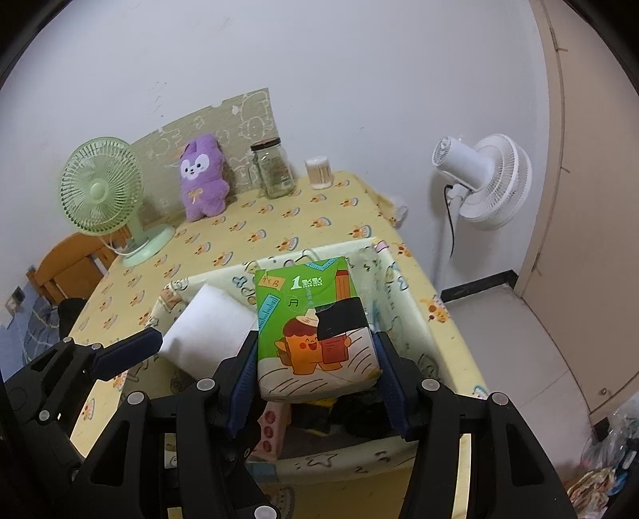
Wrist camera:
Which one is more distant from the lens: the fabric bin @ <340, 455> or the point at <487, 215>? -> point at <487, 215>
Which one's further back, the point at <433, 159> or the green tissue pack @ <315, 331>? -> point at <433, 159>
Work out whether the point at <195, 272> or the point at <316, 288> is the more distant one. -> point at <195, 272>
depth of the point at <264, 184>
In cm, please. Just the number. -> 55
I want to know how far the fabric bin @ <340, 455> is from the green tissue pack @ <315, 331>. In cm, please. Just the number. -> 6
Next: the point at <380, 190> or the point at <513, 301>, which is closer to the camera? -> point at <380, 190>
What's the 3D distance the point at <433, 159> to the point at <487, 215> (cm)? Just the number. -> 20
